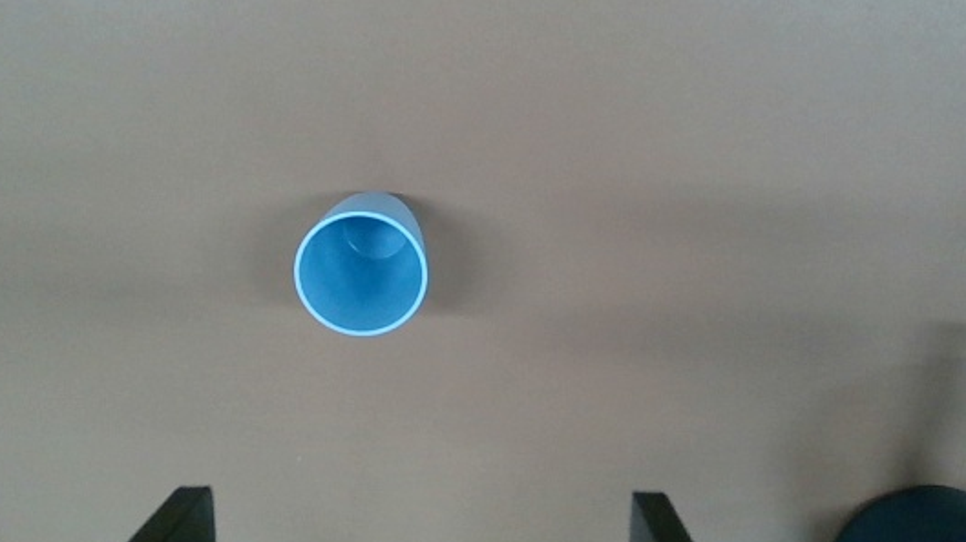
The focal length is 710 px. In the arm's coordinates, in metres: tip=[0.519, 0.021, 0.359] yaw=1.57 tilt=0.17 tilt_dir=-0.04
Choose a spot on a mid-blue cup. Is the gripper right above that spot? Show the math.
Mid-blue cup: at (358, 267)
Where the gripper would land: (458, 194)
Error right in the image ≈ -0.071 m
Error up in the image ≈ -0.047 m
Image right, in the arm's axes = (cos(yaw), sin(yaw)) = (cos(1.57), sin(1.57)) = (0.001, 1.000)
Image up, in the arm's axes = (-sin(yaw), cos(yaw)) = (-1.000, 0.001)
Move = error right × image right + error up × image up = -0.071 × (0.001, 1.000) + (-0.047) × (-1.000, 0.001) = (0.047, -0.071) m
New position = tip + move = (0.519, 0.021) + (0.047, -0.071) = (0.566, -0.050) m
Distance to move = √(0.047² + (-0.071)²) = 0.085 m
Lined up (within 0.02 m)? 0.085 ≥ 0.02, so no
